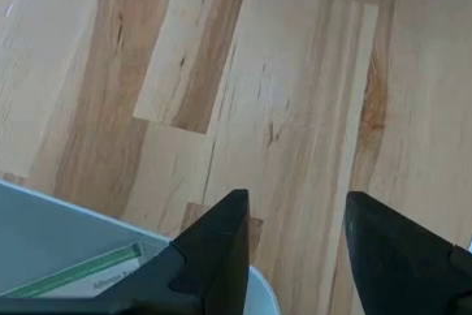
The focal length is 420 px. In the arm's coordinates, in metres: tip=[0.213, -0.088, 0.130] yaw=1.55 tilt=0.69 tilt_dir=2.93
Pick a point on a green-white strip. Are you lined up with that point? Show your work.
Green-white strip: pixel (76, 275)
Where the gripper would land if lowered vertically: (248, 250)
Gap right in the image ~ -0.089 m
Gap up in the image ~ -0.014 m
Image right, in the arm's axes = (cos(yaw), sin(yaw)) = (cos(1.55), sin(1.55)) = (0.021, 1.000)
Image up, in the arm's axes = (-sin(yaw), cos(yaw)) = (-1.000, 0.021)
Move = gap right * image right + gap up * image up = -0.089 * (0.021, 1.000) + (-0.014) * (-1.000, 0.021) = (0.012, -0.089) m
Goal = tip + move = (0.213, -0.088) + (0.012, -0.089) = (0.225, -0.177) m
Length of the move = sqrt(0.012**2 + (-0.089)**2) = 0.090 m
Lined up (within 0.02 m)? 0.090 >= 0.02, so no
